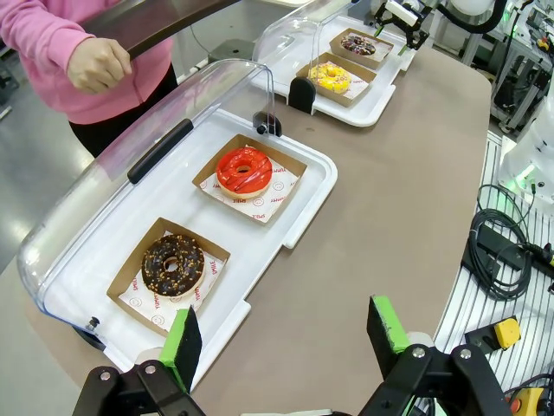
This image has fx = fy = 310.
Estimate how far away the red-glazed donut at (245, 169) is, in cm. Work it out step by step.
Actual span: about 8.7 cm
Edges: (216, 173), (271, 173)
Apparent span = 271 - 216 = 55 px
Distance from the camera = focal length * actual span / apparent span = 310 * 8.7 / 55 = 49.0 cm
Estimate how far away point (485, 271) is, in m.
0.580
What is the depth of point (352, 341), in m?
0.400
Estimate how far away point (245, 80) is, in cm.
38.9
